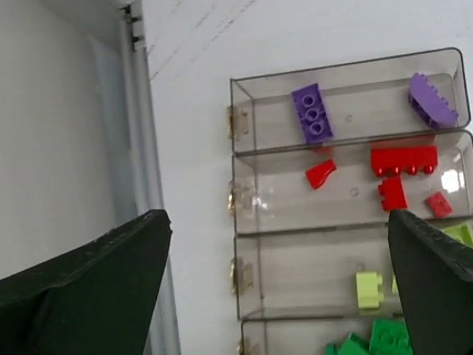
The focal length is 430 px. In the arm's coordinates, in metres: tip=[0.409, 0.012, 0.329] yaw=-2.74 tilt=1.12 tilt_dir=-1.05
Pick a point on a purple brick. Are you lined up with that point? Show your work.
Purple brick: at (307, 101)
Going straight down, the gripper lands at: (361, 250)
Error right in the picture ≈ -0.050 m
Error up in the picture ≈ 0.160 m
Picture right, in the arm's axes = (cos(yaw), sin(yaw)) = (cos(-2.74), sin(-2.74)) = (-0.920, -0.391)
Picture up, in the arm's axes = (-sin(yaw), cos(yaw)) = (0.391, -0.920)
Move = error right × picture right + error up × picture up = -0.050 × (-0.920, -0.391) + 0.160 × (0.391, -0.920) = (0.109, -0.128) m
New position = tip + move = (0.409, 0.012) + (0.109, -0.128) = (0.518, -0.116) m
Length of the move = √(0.109² + (-0.128)²) = 0.168 m
Lined up (within 0.02 m)? 0.168 ≥ 0.02, so no
